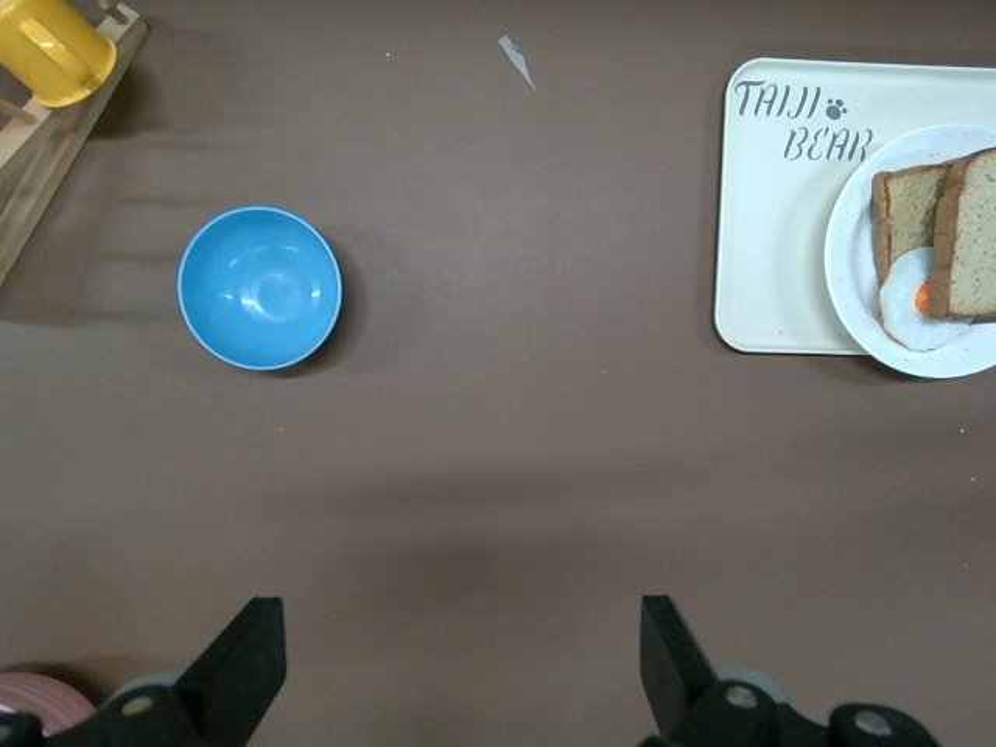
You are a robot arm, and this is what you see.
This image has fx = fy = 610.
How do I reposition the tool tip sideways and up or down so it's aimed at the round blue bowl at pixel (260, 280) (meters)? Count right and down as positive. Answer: [-0.205, -0.118]
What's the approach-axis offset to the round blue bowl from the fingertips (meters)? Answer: 0.382
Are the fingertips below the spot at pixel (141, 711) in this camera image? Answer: no
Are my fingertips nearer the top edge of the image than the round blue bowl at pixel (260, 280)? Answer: no
